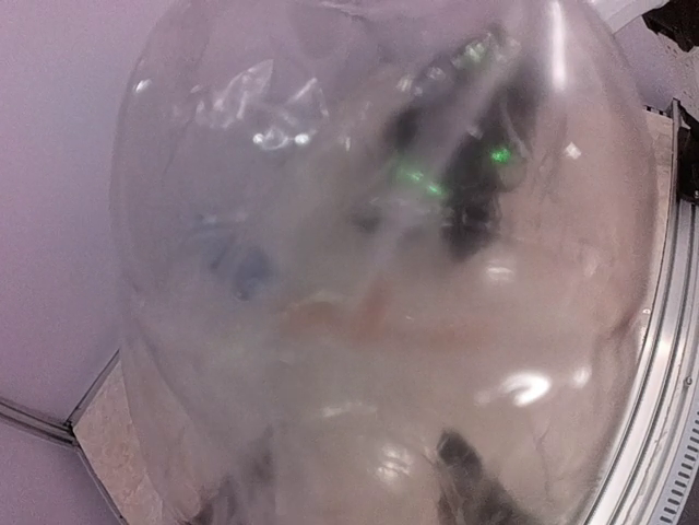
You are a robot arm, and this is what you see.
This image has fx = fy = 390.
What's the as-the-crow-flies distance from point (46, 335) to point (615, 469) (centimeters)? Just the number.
83.5

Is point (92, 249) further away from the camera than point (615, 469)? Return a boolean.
true

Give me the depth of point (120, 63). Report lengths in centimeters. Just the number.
46.5

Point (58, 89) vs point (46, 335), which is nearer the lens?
point (58, 89)

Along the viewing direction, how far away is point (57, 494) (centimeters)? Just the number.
39.9

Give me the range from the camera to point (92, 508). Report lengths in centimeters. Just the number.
44.0

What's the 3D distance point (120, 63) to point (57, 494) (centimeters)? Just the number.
67.6

